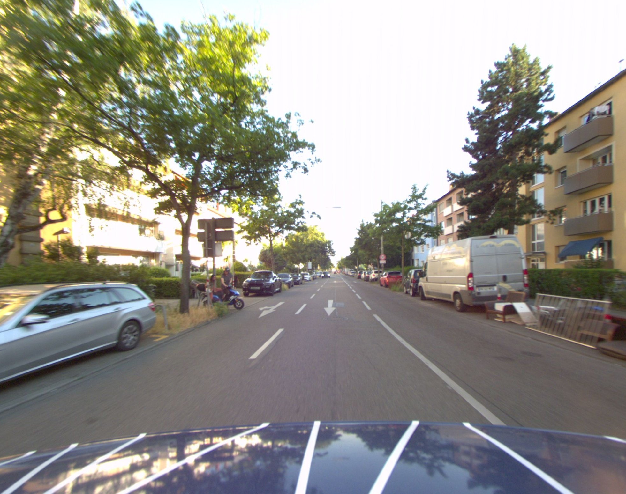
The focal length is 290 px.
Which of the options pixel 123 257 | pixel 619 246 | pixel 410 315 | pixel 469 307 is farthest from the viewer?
pixel 123 257

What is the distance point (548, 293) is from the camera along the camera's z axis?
11.7 metres

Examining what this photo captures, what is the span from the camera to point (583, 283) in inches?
394

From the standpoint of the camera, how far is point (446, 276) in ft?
37.3

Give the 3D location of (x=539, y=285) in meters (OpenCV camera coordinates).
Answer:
(9.96, 1.70, 12.42)

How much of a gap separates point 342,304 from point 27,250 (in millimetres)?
14390

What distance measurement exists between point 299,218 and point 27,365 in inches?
862

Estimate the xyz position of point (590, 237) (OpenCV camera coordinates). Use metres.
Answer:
(17.60, -0.54, 18.21)

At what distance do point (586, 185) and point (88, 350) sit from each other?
977 inches

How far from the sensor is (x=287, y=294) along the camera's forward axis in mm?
20893

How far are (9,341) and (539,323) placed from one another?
10.5 m

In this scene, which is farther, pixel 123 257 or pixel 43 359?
pixel 123 257

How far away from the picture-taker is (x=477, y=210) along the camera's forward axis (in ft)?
63.5

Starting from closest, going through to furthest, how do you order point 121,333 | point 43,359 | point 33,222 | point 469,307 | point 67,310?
point 43,359 < point 67,310 < point 121,333 < point 469,307 < point 33,222

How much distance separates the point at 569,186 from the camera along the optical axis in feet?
62.5

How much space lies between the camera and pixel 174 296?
18.1 metres

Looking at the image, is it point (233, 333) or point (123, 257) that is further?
point (123, 257)

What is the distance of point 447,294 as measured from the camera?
11331mm

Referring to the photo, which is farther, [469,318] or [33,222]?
[33,222]

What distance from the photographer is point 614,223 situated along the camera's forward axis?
16.6 meters

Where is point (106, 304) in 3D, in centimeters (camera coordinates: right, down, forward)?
(-423, 119, 596)

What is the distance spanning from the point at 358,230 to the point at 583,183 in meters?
20.4

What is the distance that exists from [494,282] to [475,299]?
2.84 feet
